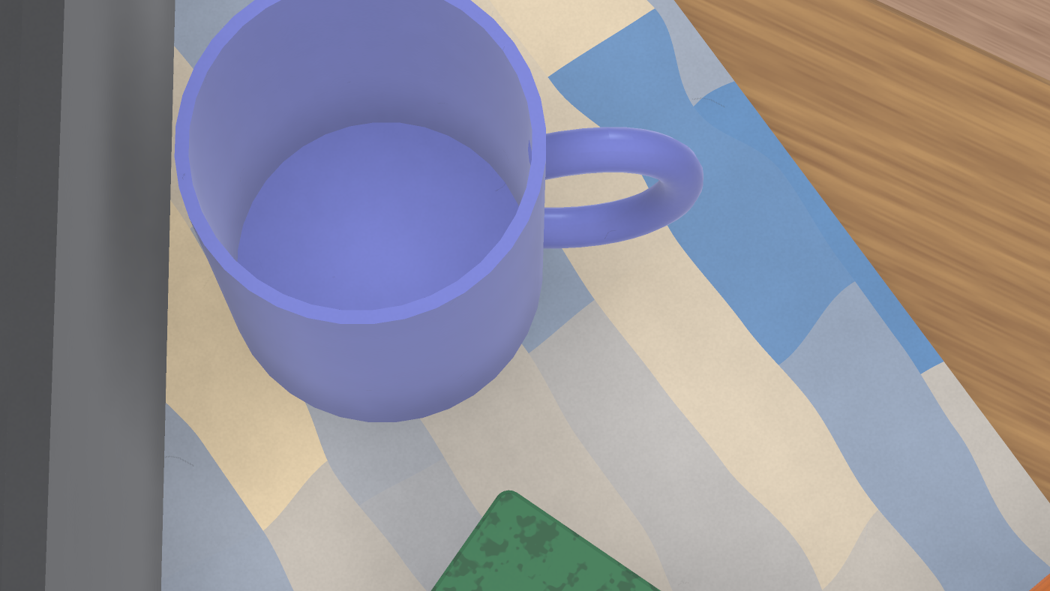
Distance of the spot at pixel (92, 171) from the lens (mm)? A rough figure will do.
590 millimetres
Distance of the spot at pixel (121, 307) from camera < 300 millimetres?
no
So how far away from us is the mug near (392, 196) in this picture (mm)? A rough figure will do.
717 millimetres
